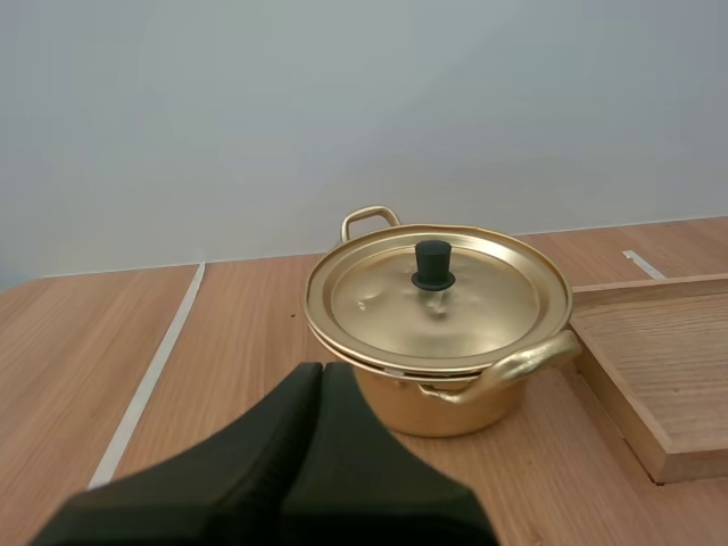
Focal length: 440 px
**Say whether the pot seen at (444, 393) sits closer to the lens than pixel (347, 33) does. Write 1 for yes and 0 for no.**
1

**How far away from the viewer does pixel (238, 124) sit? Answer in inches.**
around 16.6 in

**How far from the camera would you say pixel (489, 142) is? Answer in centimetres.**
around 44.9 cm

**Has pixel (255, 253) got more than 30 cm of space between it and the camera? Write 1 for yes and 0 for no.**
1

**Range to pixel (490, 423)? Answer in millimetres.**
around 271 mm

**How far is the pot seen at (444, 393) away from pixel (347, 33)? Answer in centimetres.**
around 32.3 cm

